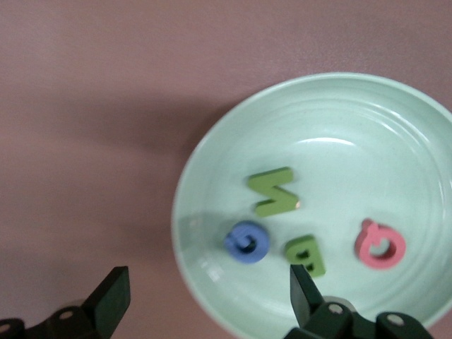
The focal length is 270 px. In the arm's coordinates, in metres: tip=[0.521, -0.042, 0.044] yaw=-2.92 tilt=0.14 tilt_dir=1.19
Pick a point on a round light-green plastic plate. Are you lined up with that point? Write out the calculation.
Round light-green plastic plate: pixel (364, 141)
Spot straight below the gripper: (216, 240)
Error right in the picture ≈ 0.099 m
Error up in the picture ≈ 0.071 m
Picture right, in the arm's axes = (cos(yaw), sin(yaw)) = (cos(-2.92), sin(-2.92)) = (-0.976, -0.220)
Picture up, in the arm's axes = (-sin(yaw), cos(yaw)) = (0.220, -0.976)
Move = error right * picture right + error up * picture up = 0.099 * (-0.976, -0.220) + 0.071 * (0.220, -0.976) = (-0.081, -0.091) m
Goal = tip + move = (0.521, -0.042) + (-0.081, -0.091) = (0.440, -0.133) m
Distance to move = sqrt((-0.081)^2 + (-0.091)^2) = 0.122 m
Lined up (within 0.02 m)? 0.122 >= 0.02, so no
